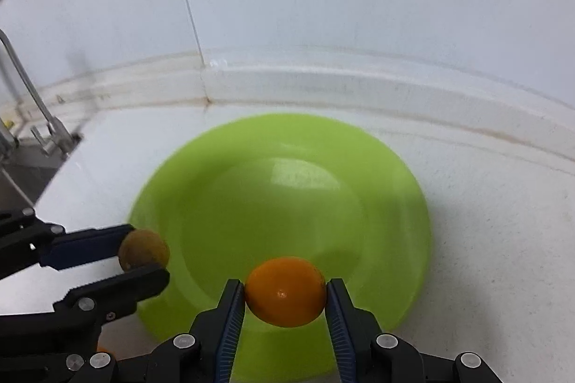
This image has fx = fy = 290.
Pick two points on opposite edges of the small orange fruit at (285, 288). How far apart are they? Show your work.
Actual size ≈ 2.8 cm
Edges: (285, 257), (285, 327)
Size in pixels = 327 − 257 = 70 px
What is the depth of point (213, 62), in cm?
28.1
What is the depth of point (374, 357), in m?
0.070
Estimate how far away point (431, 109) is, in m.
0.250
